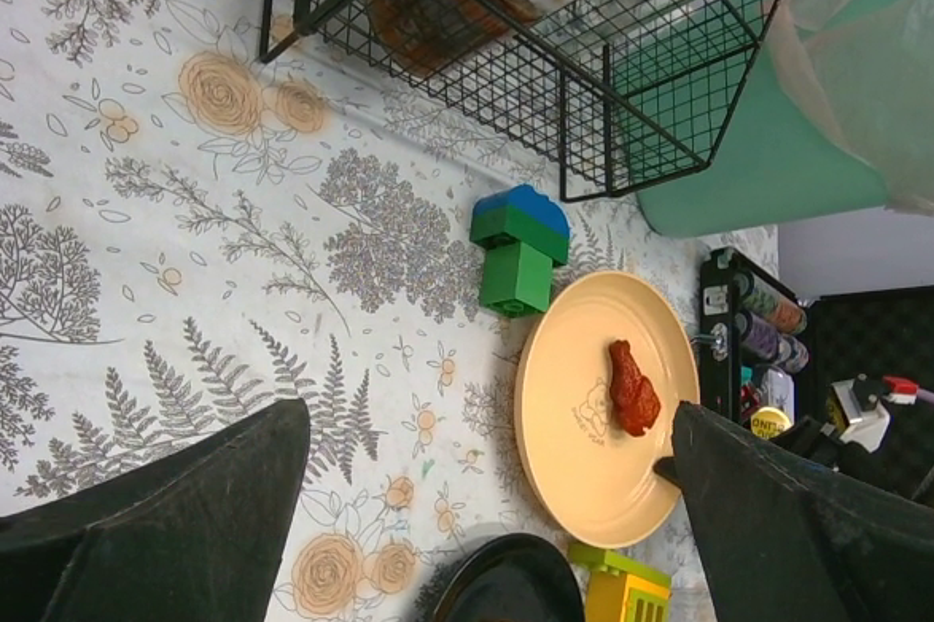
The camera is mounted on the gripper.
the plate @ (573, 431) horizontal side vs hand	right
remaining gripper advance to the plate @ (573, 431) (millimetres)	156
